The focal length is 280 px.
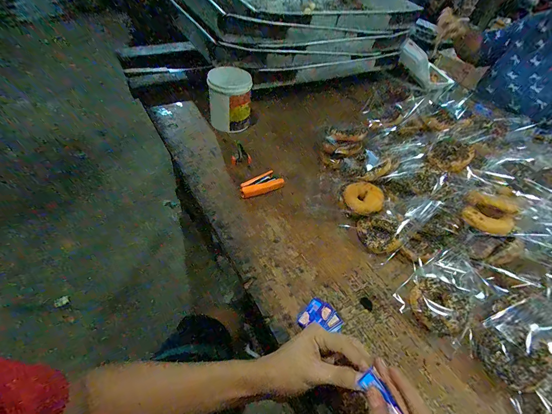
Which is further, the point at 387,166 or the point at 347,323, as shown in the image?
the point at 387,166

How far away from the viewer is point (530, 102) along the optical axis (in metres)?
1.099

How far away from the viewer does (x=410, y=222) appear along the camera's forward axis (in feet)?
1.812

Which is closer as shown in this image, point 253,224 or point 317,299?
point 317,299

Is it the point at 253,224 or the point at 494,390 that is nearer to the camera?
the point at 494,390

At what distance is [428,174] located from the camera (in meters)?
0.620

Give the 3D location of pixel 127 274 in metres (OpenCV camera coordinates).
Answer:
(-0.206, 0.094, 0.393)

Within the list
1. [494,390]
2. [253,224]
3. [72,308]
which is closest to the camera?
[72,308]

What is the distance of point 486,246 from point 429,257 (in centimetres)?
10.5

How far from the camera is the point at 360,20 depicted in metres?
0.874

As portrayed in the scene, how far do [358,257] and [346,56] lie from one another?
0.734 m

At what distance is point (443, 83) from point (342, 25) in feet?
1.684

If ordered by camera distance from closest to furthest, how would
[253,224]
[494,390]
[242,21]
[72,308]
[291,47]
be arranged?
[72,308] < [494,390] < [253,224] < [242,21] < [291,47]

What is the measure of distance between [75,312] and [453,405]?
517mm

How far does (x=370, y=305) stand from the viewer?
483 mm

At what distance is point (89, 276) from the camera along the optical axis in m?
0.358

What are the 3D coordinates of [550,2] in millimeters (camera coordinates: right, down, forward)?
(1049, -781, 1080)

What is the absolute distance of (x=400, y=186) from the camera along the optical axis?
62.1 centimetres

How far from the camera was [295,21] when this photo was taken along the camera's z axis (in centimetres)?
75.6

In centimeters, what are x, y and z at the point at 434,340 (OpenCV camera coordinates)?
(25.0, 21.0, 44.5)

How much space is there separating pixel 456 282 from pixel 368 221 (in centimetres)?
18.3

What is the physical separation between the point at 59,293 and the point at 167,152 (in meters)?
0.386

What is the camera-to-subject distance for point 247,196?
2.011 ft
